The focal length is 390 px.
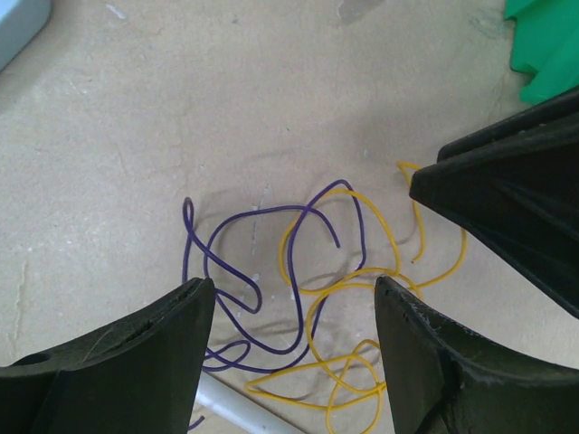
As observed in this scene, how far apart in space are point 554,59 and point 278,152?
134 mm

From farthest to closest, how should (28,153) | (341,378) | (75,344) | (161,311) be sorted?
(341,378) > (28,153) > (161,311) > (75,344)

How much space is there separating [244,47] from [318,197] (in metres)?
0.082

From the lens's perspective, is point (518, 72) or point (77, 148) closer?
point (77, 148)

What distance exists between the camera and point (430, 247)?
210 millimetres

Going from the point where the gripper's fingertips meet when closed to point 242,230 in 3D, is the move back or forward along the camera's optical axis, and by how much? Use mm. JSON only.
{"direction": "forward", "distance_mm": 47}

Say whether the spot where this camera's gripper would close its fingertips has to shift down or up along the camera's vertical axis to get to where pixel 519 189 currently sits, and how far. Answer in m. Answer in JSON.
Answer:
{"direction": "up", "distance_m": 0.035}

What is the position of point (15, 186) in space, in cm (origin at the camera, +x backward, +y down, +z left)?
(-17.9, -1.3, 12.1)

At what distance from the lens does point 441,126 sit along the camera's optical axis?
208 mm

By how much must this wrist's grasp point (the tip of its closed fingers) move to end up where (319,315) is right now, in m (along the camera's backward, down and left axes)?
(-0.055, 0.025, -0.015)

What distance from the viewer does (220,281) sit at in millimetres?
195

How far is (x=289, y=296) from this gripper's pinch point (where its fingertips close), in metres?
0.054

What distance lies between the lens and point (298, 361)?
20.2cm

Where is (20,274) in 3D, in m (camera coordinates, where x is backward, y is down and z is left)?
(-0.181, 0.026, 0.121)

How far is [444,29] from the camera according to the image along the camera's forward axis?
20.6 cm

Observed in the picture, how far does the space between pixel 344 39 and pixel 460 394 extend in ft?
0.594

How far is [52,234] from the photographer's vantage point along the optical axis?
7.18 inches

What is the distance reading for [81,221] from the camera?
184 millimetres

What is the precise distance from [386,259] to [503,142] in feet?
0.327

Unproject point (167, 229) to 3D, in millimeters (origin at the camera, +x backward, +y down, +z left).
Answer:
(-190, 6, 58)

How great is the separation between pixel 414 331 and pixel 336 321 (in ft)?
0.382

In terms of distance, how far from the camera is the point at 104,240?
0.610 ft

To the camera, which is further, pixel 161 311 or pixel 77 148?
pixel 77 148

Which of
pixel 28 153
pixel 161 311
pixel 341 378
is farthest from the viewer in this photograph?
pixel 341 378

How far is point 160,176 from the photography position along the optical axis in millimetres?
188

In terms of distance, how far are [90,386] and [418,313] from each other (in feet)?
0.250
